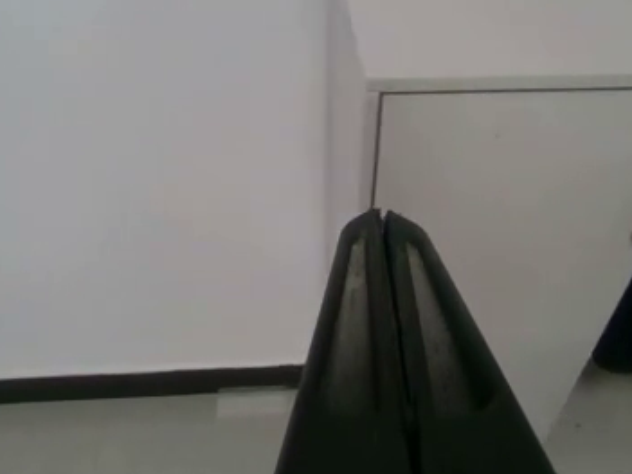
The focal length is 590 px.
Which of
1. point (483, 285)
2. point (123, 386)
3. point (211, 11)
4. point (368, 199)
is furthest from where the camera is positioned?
point (123, 386)

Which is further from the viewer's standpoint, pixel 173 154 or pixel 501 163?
pixel 173 154

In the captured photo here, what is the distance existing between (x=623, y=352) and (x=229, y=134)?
601 mm

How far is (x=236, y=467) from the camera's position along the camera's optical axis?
105.8cm

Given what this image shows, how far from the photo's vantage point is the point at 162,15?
67.2 centimetres

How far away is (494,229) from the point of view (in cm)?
49.1

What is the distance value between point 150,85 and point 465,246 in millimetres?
440

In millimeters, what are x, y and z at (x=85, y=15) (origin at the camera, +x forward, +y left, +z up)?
(668, 253, 244)

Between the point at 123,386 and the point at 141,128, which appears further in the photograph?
the point at 123,386

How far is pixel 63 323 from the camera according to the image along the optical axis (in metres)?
1.003

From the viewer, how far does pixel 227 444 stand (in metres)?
1.085

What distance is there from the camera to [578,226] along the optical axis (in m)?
0.501

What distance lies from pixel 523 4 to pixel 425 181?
7.24 inches

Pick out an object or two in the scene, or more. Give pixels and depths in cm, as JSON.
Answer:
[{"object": "door", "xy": [535, 233], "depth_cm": 50.1}]

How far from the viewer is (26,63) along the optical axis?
699 mm

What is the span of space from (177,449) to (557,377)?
27.86 inches

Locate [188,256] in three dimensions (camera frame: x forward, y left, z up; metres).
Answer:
(0.917, 0.195, -0.032)

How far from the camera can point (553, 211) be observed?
486 mm
